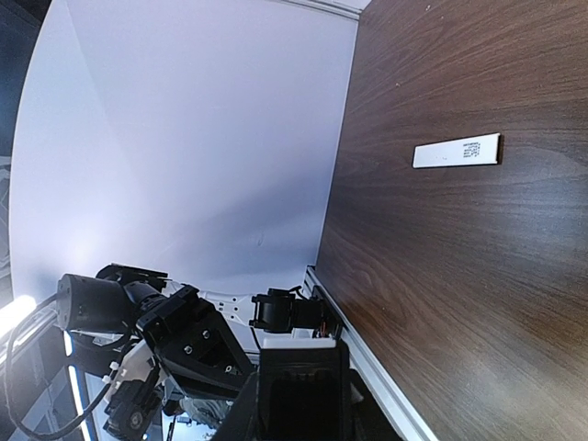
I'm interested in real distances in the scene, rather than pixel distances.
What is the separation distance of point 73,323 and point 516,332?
0.37 metres

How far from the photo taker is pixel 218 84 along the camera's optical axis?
72.9 centimetres

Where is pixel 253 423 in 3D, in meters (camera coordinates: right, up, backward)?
(-0.011, -0.049, -0.063)

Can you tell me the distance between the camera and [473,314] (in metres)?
0.24

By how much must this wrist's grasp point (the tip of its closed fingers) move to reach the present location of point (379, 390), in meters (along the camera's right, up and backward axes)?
(0.109, -0.179, -0.277)

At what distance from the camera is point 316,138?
0.79 meters

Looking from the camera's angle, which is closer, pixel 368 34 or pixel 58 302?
pixel 58 302

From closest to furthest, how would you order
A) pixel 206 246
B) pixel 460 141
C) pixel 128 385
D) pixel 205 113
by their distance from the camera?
pixel 128 385 → pixel 460 141 → pixel 205 113 → pixel 206 246

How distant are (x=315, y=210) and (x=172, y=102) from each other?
0.47 m

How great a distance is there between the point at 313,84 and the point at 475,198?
2.012ft

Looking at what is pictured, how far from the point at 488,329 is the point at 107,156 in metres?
0.86

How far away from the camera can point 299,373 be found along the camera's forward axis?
7.0 cm

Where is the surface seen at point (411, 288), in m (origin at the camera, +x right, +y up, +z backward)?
(0.137, -0.084, -0.356)

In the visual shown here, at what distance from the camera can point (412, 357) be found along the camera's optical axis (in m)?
0.32

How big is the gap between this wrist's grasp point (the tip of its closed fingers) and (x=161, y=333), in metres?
0.18

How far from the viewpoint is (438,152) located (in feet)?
1.10

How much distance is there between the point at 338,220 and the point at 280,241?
20.8 centimetres

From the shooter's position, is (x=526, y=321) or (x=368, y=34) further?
(x=368, y=34)

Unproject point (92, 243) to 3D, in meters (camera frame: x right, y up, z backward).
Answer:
(-0.568, -0.069, -0.728)

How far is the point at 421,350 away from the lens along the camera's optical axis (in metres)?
0.31

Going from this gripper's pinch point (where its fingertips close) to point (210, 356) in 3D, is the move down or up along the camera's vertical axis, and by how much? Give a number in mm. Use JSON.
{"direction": "down", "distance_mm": 62}

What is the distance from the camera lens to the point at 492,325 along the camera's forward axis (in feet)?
0.72

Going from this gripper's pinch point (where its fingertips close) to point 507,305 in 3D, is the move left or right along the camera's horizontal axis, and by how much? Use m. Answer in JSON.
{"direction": "right", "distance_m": 0.169}

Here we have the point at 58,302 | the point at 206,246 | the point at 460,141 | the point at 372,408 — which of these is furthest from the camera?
the point at 206,246

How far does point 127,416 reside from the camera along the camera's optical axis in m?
0.18

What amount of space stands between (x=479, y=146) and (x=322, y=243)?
51.5 centimetres

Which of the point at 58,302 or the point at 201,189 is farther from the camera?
the point at 201,189
